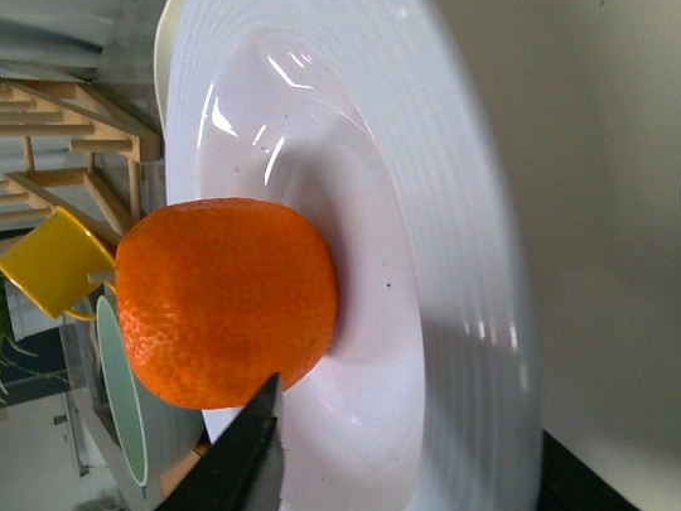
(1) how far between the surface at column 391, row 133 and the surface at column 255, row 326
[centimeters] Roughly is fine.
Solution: 7 centimeters
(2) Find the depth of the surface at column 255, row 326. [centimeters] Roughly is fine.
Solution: 14 centimeters
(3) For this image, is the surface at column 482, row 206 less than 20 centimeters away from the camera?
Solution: yes
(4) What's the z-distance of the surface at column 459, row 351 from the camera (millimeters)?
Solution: 79 millimeters
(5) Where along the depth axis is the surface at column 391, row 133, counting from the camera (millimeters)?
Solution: 87 millimeters
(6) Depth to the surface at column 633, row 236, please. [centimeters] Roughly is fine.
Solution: 9 centimeters
